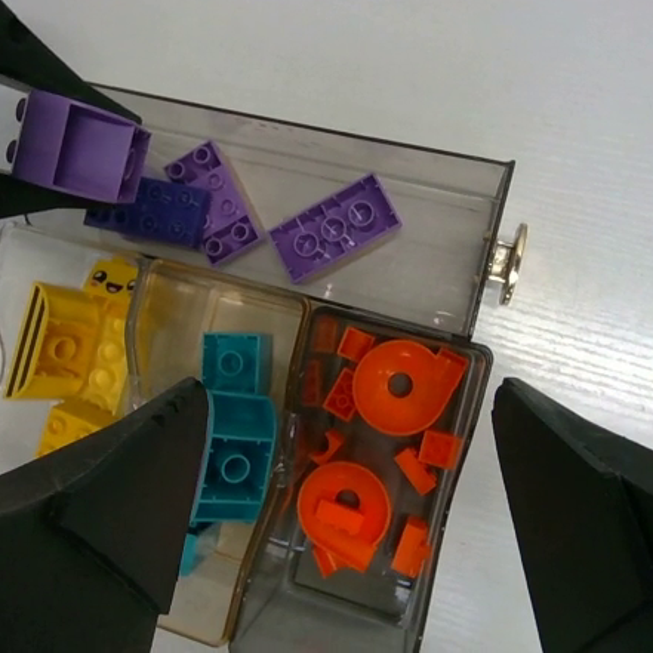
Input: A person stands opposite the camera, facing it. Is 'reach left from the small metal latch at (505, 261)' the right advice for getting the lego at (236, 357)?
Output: No.
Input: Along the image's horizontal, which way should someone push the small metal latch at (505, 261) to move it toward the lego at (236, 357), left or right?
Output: Left.
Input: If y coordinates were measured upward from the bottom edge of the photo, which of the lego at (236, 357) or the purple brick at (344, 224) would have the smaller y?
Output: The lego.
